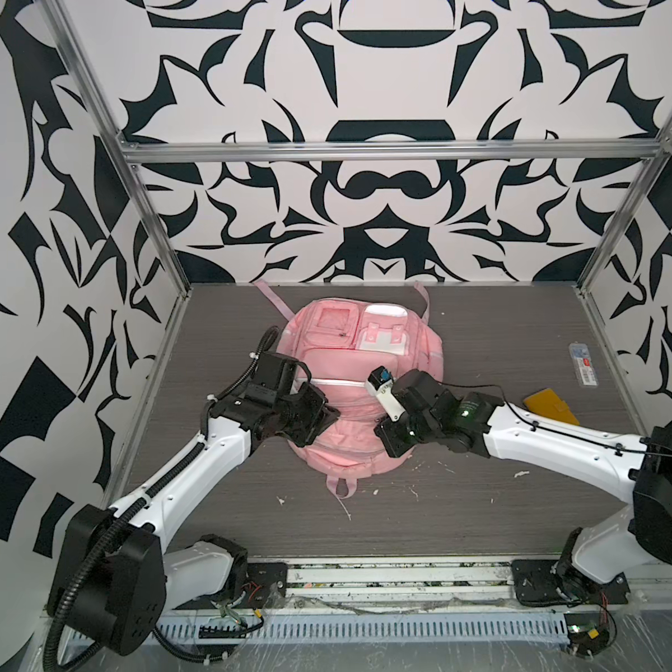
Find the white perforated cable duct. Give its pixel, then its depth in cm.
(378, 626), 72.0 cm
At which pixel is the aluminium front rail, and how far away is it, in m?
(312, 582), 0.767 m
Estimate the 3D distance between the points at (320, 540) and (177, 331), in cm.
69.5
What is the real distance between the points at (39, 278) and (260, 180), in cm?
50.6
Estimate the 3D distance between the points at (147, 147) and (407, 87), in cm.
59.7
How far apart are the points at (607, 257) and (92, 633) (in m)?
1.308
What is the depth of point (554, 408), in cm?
96.9
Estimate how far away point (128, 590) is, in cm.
39.9
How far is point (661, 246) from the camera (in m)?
0.980
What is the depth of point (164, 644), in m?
0.690
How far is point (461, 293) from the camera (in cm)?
127.4
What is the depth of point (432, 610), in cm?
73.2
